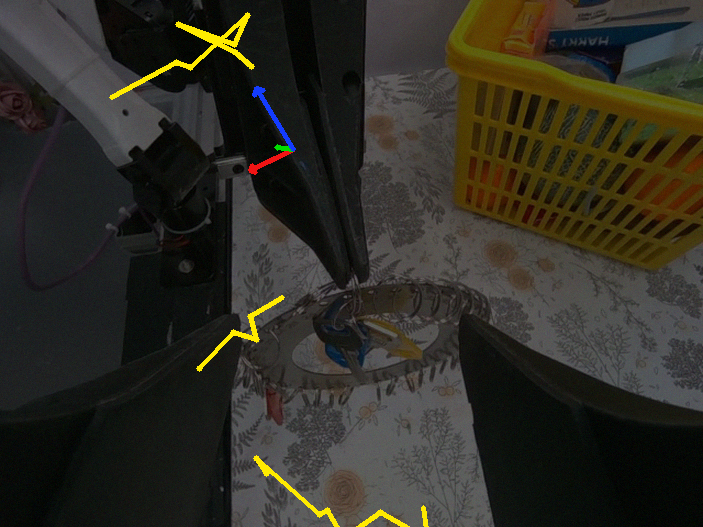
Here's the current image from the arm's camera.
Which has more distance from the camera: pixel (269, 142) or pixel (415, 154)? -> pixel (415, 154)
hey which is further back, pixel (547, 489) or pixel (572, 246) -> pixel (572, 246)
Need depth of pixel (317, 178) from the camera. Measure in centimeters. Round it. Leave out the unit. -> 17
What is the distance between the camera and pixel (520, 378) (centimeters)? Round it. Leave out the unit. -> 9
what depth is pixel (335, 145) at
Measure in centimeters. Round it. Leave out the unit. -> 17
